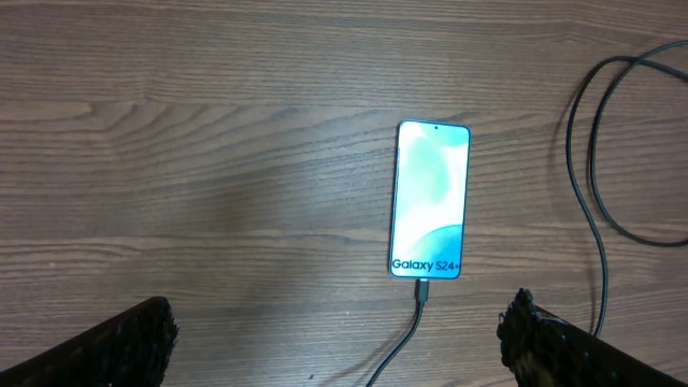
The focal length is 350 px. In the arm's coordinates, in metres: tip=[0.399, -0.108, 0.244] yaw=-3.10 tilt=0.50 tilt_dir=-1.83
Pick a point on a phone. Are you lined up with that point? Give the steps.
Phone: at (433, 143)
Spot straight below the gripper: (303, 232)
Offset right in the picture ≈ 0.129 m
Offset up in the picture ≈ 0.090 m
Picture right, in the arm's axes = (cos(yaw), sin(yaw)) = (cos(-3.10), sin(-3.10)) = (-0.999, -0.042)
Picture up, in the arm's axes = (-sin(yaw), cos(yaw)) = (0.042, -0.999)
Move = offset right · picture right + offset up · picture up = 0.129 · (-0.999, -0.042) + 0.090 · (0.042, -0.999) = (-0.125, -0.095) m
Target = tip + move = (0.399, -0.108) + (-0.125, -0.095) = (0.274, -0.203) m
Distance to move = √((-0.125)² + (-0.095)²) = 0.157 m
Lined up (within 0.02 m)? 0.157 ≥ 0.02, so no
